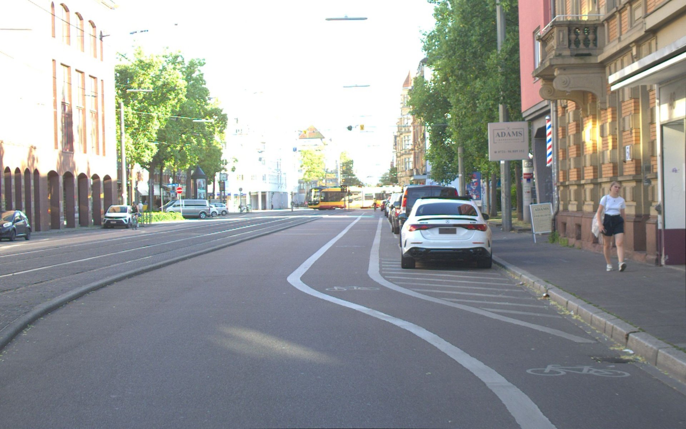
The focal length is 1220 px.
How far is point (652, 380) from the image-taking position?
426 inches

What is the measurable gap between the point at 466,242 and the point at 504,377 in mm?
13953

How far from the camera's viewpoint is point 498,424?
8.43m

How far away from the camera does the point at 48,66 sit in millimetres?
71423

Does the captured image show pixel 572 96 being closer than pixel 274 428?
No

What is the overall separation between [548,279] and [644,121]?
16.2ft

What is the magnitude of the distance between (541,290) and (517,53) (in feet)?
90.9

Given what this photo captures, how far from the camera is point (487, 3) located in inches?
1921

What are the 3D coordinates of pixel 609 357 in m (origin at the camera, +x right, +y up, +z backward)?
(2.74, -1.49, -12.46)

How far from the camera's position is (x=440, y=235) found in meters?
24.7

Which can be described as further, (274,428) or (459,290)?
(459,290)

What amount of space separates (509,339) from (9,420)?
22.5 ft

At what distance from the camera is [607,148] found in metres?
29.4

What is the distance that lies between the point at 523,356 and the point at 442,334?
6.15 ft

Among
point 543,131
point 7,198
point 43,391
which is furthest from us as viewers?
point 7,198

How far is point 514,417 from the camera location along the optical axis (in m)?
8.78

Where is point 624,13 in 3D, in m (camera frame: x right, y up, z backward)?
(6.23, 4.30, -26.93)

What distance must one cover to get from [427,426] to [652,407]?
1.98 metres

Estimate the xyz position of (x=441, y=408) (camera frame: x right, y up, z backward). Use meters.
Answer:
(0.76, -1.48, -9.19)

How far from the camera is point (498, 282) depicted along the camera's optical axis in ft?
72.9

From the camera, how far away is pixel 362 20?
48.3 m

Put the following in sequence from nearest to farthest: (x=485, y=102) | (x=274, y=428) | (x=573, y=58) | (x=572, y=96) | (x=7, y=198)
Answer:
(x=274, y=428) < (x=573, y=58) < (x=572, y=96) < (x=485, y=102) < (x=7, y=198)
